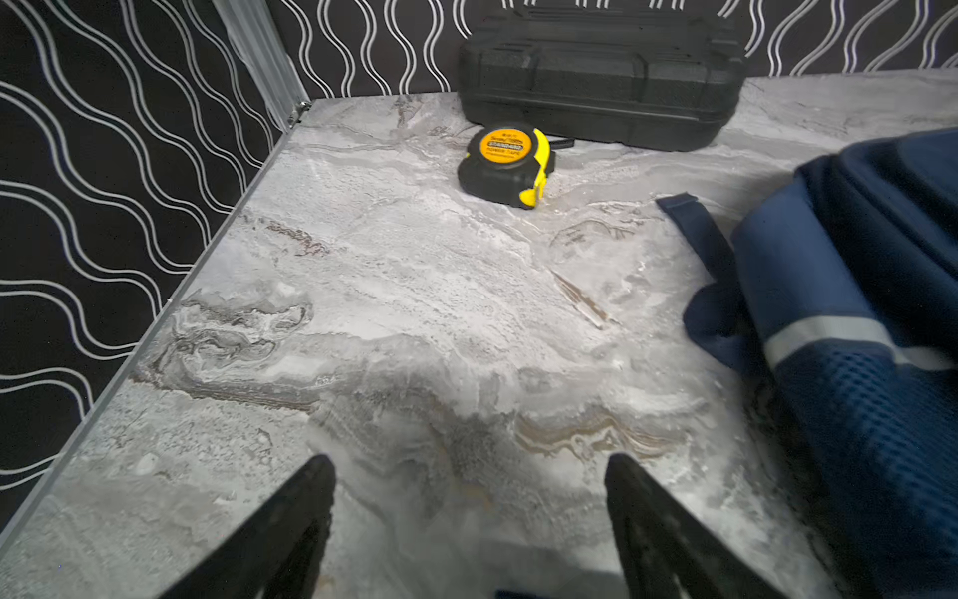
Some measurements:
Horizontally, the backpack located at 855,291 is offset from the gripper to the right.
In the gripper's forward direction, the gap from the tips to the backpack located at 855,291 measures 0.081 metres.
